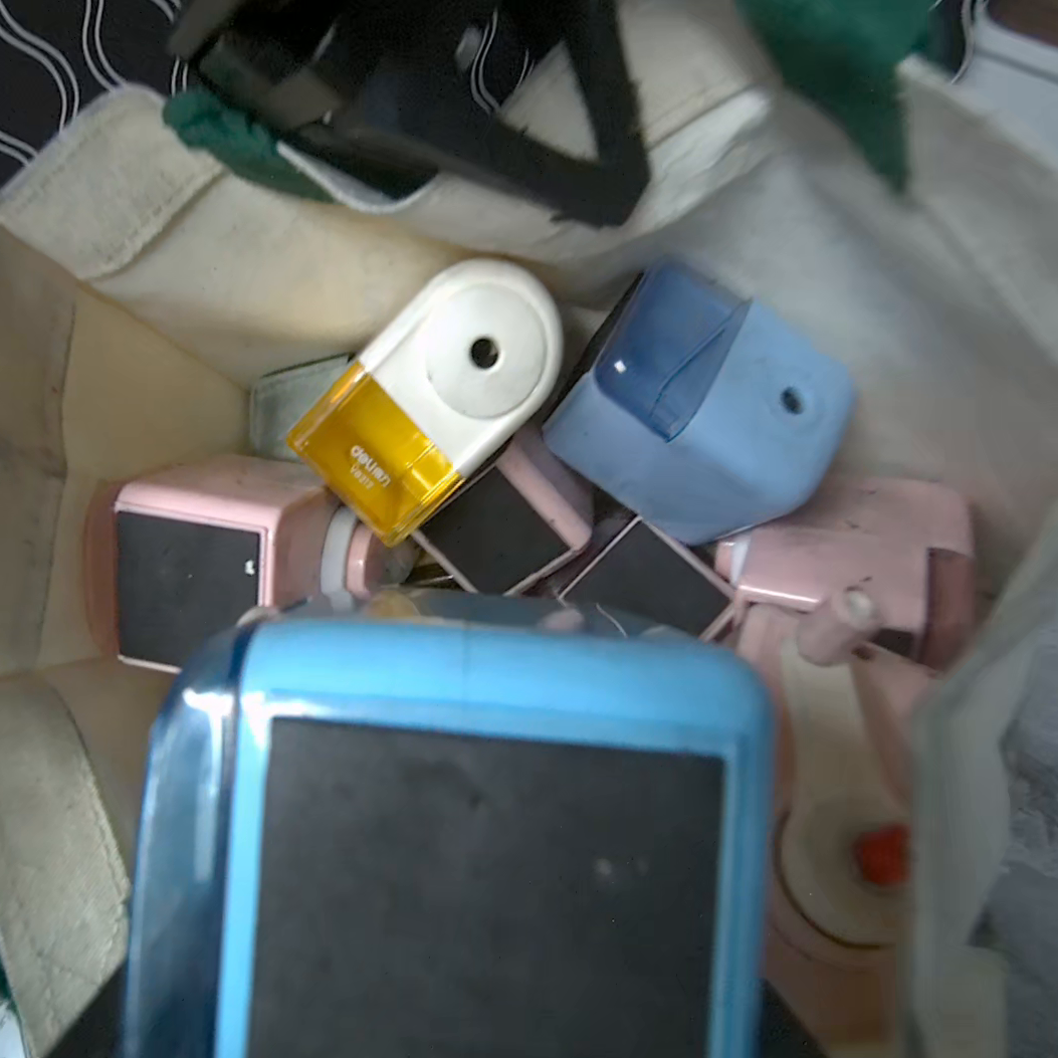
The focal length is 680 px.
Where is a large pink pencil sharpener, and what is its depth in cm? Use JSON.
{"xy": [223, 522], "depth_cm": 18.8}
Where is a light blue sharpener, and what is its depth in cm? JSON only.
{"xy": [698, 422], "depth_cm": 20.4}
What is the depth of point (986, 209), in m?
0.12
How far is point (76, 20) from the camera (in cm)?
40.8
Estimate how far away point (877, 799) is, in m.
0.14
